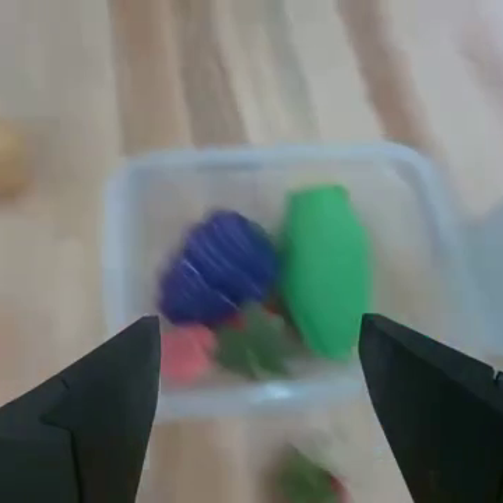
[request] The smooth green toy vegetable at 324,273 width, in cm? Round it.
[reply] ~4 cm
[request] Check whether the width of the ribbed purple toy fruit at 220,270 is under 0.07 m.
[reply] Yes
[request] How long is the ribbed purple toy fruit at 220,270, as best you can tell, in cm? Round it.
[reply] ~6 cm
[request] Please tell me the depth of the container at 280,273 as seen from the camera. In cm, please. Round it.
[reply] ~23 cm
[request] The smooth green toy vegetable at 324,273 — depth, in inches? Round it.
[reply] ~9 in
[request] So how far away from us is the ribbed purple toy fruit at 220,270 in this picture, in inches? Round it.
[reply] ~8 in
